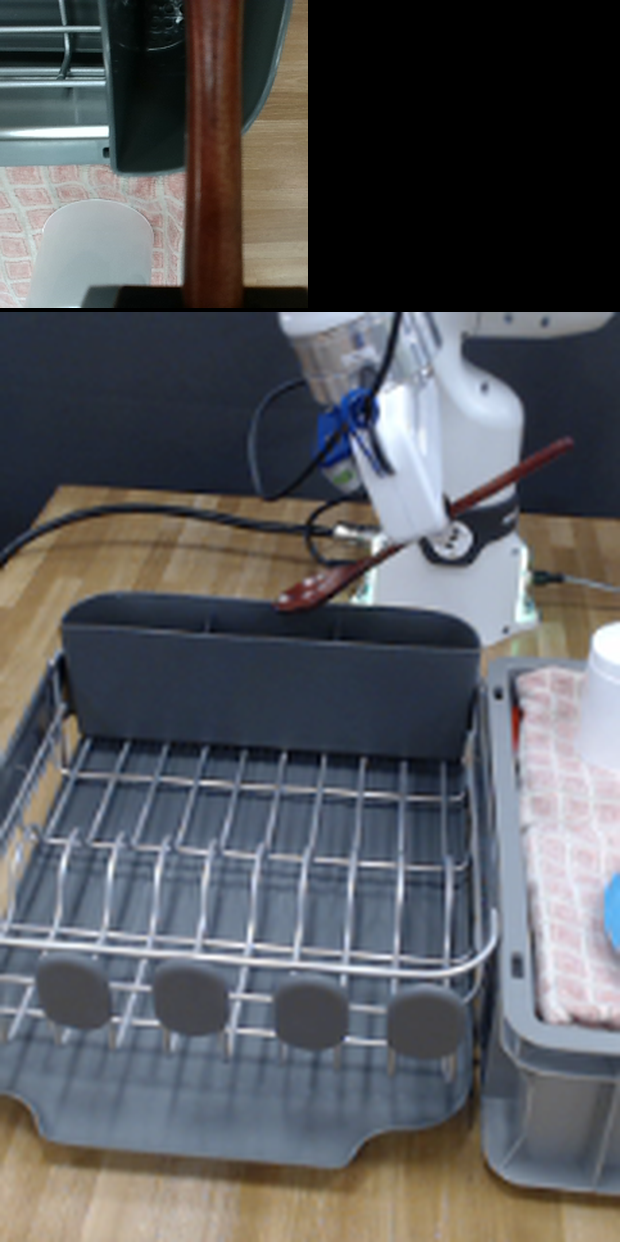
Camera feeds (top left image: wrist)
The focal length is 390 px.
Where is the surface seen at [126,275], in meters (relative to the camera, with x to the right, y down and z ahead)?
(-0.015, 0.067, 0.220)

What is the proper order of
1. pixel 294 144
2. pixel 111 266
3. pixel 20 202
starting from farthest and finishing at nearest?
pixel 294 144, pixel 20 202, pixel 111 266

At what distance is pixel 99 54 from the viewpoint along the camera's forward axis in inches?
9.42

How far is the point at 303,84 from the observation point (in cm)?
30.3

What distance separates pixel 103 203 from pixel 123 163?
0.094 metres

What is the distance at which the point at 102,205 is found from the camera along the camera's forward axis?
9.45 inches

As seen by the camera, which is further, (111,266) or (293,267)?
(293,267)

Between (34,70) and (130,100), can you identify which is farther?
(34,70)

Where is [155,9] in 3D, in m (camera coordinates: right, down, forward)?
(0.001, -0.079, 0.216)

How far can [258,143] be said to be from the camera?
33.8cm

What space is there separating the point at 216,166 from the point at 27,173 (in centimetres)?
16.5

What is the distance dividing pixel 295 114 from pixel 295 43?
6.4cm

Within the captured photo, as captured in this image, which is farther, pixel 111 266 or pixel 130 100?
pixel 111 266

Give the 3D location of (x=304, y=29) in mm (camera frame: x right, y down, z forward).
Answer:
(108, -89, 276)

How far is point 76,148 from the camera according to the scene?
0.611ft

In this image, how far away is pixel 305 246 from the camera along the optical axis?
43.1cm

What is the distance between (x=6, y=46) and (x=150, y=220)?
136 mm

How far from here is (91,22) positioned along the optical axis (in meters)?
0.234

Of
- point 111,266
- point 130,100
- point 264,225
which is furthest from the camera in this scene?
point 264,225

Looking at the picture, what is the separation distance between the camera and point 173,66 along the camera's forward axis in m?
0.213

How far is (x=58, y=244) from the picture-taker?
0.227 meters

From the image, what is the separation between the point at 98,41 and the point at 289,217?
10.70 inches

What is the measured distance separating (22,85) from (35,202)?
0.236 feet
